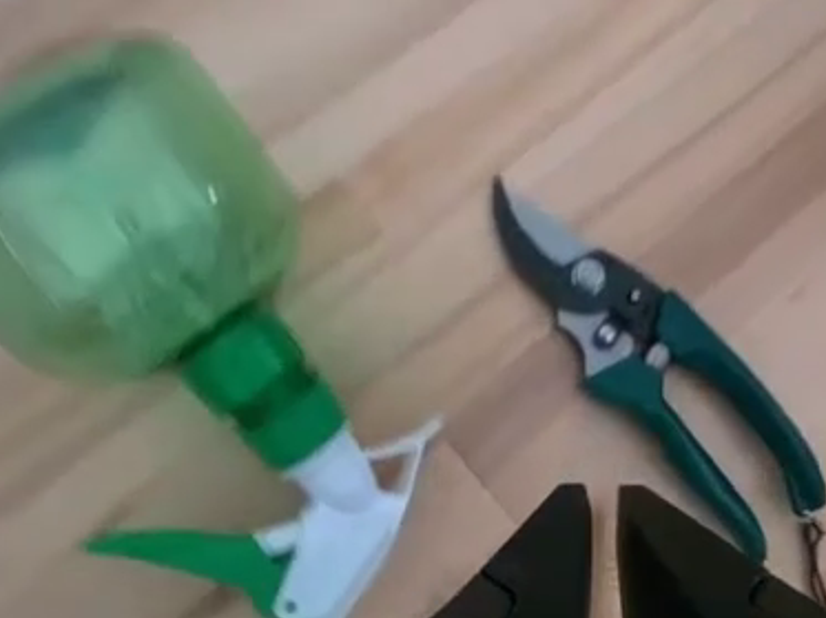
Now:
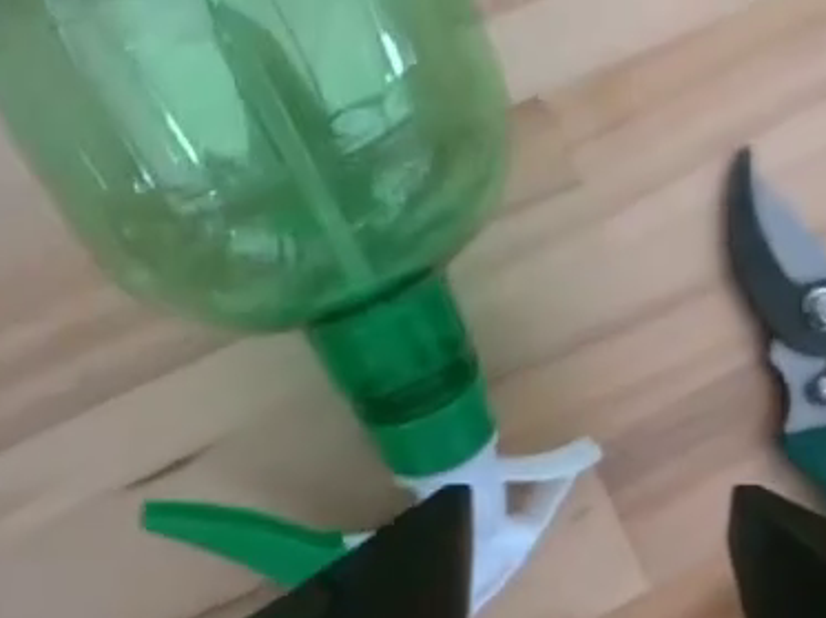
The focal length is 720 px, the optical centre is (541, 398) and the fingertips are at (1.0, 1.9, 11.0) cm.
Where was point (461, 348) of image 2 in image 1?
[302, 359]
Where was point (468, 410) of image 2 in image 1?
[319, 403]
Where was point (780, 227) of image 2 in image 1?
[539, 227]
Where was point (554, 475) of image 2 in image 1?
[406, 446]
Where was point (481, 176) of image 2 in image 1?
[272, 228]
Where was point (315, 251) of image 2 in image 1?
[160, 302]
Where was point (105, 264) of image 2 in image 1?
[28, 361]
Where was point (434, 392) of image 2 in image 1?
[285, 392]
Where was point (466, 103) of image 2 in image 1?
[250, 185]
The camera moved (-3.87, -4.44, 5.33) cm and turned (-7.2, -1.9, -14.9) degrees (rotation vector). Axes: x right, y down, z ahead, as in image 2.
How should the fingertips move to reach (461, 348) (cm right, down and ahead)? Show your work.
In image 1: (302, 359)
Lens distortion: small
With the camera's turn undone = (302, 359) rotated by (7.2, 1.9, 14.9) degrees = (353, 211)
Parallax in y = 211 - 348 = -137 px
Pixels from centre = 211 - 398 = -187 px
Depth = (focal length · move down - pixels from centre · move ahead) / parallax = (720 · (-4.44) - (-187) · 5.33) / (-137) = (-3196.8 - (-996.71)) / (-137) = -2200.09 / (-137) = 16.1 cm
Right of the camera = (x - centre x) · depth / focal length = (461 - 541) · 16.1 / 720 = -1.8 cm
Down from the camera = (y - centre y) · depth / focal length = (348 - 398) · 16.1 / 720 = -1.1 cm
Offset = (right, down, depth) - fingertips = (-1.8, -1.1, 16.1) - (1.0, 1.9, 11.0) = (-2.8, -3.0, 5.1) cm
Would the fingertips close on that exact spot? no
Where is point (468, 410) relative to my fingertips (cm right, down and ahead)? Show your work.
In image 1: (319, 403)
Lens distortion: small
With the camera's turn undone = (319, 403) rotated by (7.2, 1.9, 14.9) degrees = (360, 259)
Parallax in y = 259 - 410 = -151 px
Pixels from centre = 259 - 398 = -139 px
Depth = (focal length · move down - pixels from centre · move ahead) / parallax = (720 · (-4.44) - (-139) · 5.33) / (-151) = (-3196.8 - (-740.87)) / (-151) = -2455.93 / (-151) = 16.3 cm
Right of the camera = (x - centre x) · depth / focal length = (468 - 541) · 16.3 / 720 = -1.7 cm
Down from the camera = (y - centre y) · depth / focal length = (410 - 398) · 16.3 / 720 = 0.3 cm
Offset = (right, down, depth) - fingertips = (-1.7, 0.3, 16.3) - (1.0, 1.9, 11.0) = (-2.7, -1.6, 5.3) cm
Would the fingertips close on that exact spot? no
